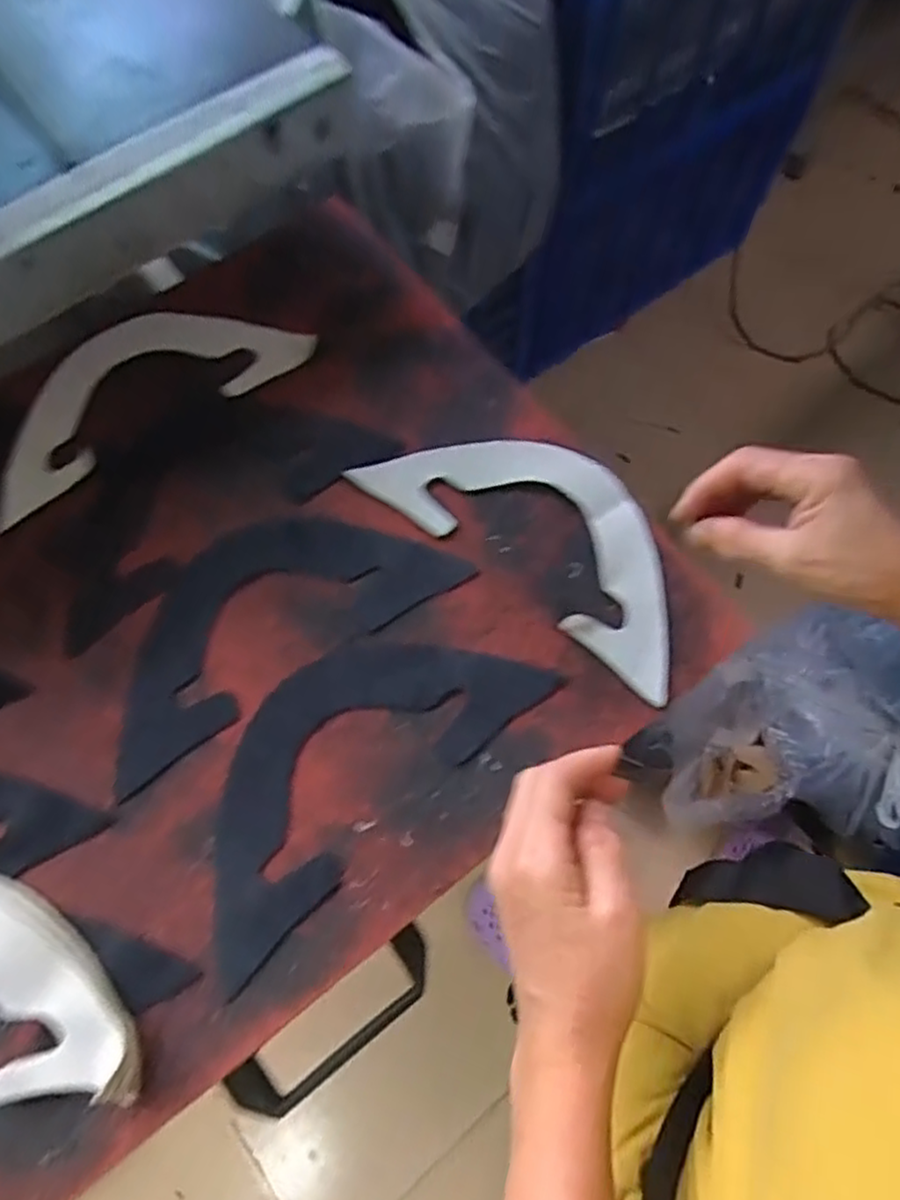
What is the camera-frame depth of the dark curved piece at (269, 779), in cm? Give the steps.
Edges: (225, 998), (561, 676)
Physical size across the view ≈ 29.8 cm
Size in the image = sqrt((561 - 225)^2 + (998 - 676)^2) = 465 px
Focal length ≈ 690 px
Depth = focal length * physical size / size in the image = 690 * 29.8 / 465 = 44.2 cm
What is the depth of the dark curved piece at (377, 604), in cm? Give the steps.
Edges: (115, 793), (471, 564)
Physical size across the view ≈ 29.1 cm
Size in the image = sqrt((471 - 115)^2 + (793 - 564)^2) = 423 px
Depth = focal length * physical size / size in the image = 690 * 29.1 / 423 = 47.5 cm
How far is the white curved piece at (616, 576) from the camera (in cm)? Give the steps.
Edges: (351, 469), (666, 703)
Physical size across the view ≈ 28.0 cm
Size in the image = sqrt((666 - 351)^2 + (703 - 469)^2) = 392 px
Depth = focal length * physical size / size in the image = 690 * 28.0 / 392 = 49.3 cm
